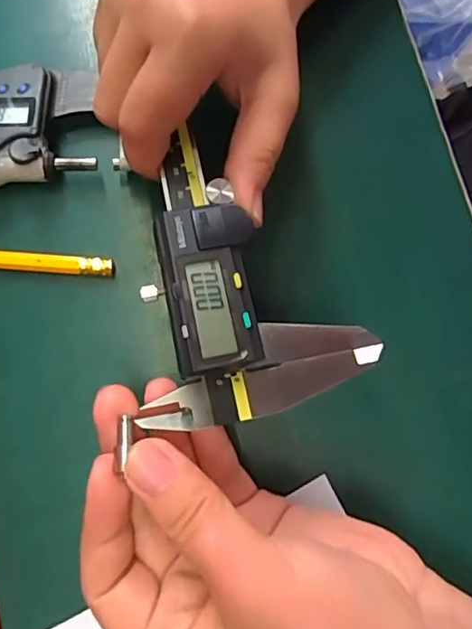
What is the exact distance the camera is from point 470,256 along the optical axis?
0.834 feet

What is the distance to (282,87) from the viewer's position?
0.671 feet

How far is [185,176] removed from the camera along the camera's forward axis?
20.7 centimetres

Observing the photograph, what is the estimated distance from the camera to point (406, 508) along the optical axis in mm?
245

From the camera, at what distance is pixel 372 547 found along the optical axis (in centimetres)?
20.2

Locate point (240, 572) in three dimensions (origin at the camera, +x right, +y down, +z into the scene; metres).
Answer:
(-0.001, 0.068, 0.170)

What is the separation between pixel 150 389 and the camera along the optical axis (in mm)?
197

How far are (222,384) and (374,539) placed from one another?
72 mm

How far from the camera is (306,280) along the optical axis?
0.253 m

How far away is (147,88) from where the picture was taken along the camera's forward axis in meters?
0.181

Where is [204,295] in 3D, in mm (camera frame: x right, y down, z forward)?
(-12, -9, 194)

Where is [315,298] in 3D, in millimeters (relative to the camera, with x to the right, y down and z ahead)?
(33, -11, 253)

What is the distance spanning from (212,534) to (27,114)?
0.186 metres

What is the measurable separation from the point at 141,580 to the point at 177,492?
38 millimetres

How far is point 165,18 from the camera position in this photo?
17.3 centimetres
